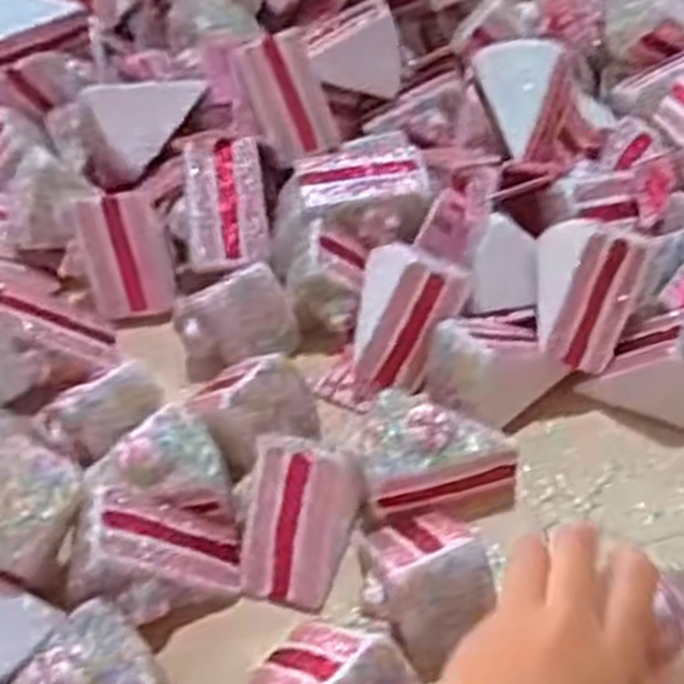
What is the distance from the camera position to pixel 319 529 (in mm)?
509

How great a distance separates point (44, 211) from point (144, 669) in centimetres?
34.6

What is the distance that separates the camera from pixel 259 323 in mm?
609

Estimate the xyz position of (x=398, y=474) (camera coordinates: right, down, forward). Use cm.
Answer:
(3.2, 7.4, 51.2)

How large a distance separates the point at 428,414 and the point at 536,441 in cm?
9.2

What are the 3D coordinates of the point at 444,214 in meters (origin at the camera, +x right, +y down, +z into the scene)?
(0.072, -0.087, 0.645)

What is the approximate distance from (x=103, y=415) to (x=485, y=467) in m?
0.22

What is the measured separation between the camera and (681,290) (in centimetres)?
58.2

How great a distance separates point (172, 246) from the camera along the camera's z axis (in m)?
0.69

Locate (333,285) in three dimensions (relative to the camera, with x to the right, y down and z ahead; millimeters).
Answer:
(-3, -36, 620)

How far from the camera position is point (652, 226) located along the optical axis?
63.6 centimetres

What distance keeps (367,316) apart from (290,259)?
3.41 inches

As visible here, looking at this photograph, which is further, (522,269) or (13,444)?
(522,269)

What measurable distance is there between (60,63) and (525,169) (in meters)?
0.38

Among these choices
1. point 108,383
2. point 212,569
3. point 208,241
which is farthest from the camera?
point 208,241

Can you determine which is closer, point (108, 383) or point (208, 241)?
point (108, 383)

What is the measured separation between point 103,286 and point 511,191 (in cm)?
28.5

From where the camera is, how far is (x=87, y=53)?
82.4 centimetres

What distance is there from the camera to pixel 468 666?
1.074 ft

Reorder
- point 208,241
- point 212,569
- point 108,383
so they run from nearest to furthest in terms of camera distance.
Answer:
point 212,569
point 108,383
point 208,241

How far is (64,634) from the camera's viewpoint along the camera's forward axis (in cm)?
46.0

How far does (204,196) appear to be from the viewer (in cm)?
65.7
